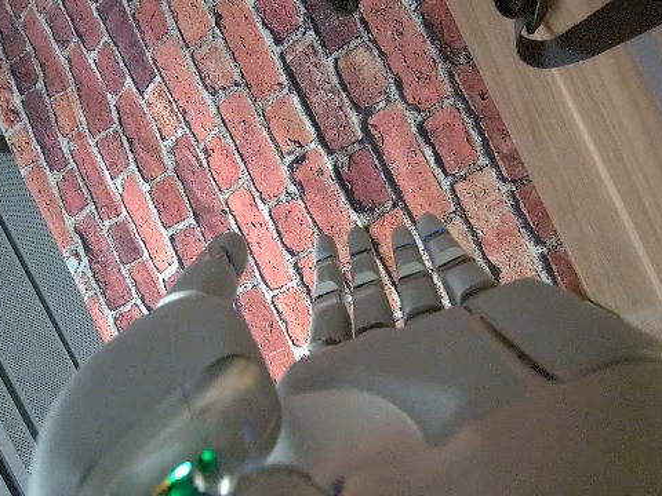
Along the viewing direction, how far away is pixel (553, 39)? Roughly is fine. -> Looks like 26 cm.
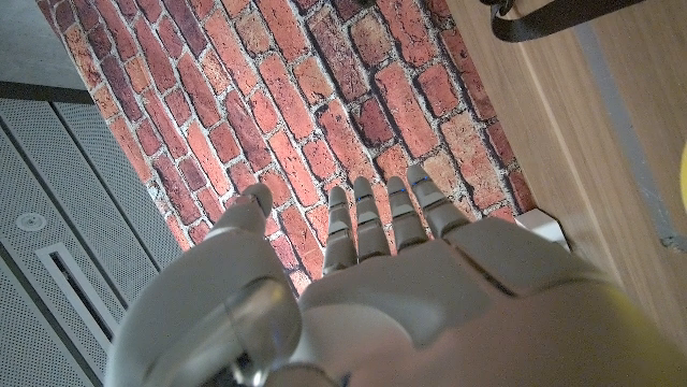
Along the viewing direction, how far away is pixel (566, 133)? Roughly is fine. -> Looks like 29 cm.
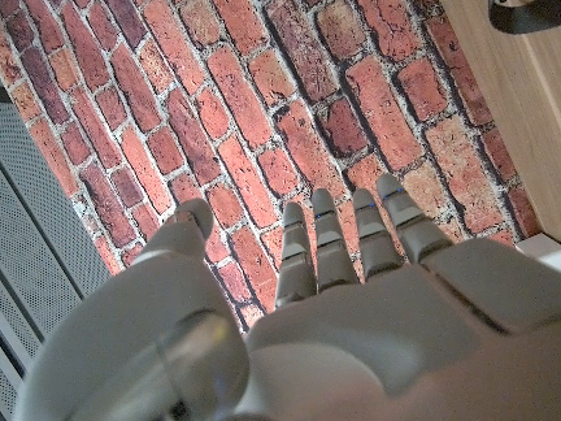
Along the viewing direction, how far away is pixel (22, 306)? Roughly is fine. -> Looks like 113 cm.
